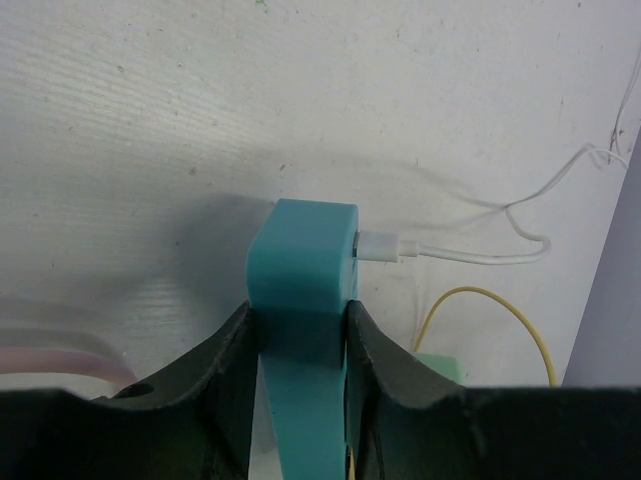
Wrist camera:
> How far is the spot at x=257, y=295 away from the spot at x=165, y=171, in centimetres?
~6.6 cm.
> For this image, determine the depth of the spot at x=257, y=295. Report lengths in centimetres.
~13.2 cm.
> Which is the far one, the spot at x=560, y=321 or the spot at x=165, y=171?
The spot at x=560, y=321.
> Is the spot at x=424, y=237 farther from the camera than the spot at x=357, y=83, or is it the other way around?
The spot at x=424, y=237.
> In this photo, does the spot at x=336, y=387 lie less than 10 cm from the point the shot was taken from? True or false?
False.
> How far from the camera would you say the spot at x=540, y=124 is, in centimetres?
~34.6 cm.
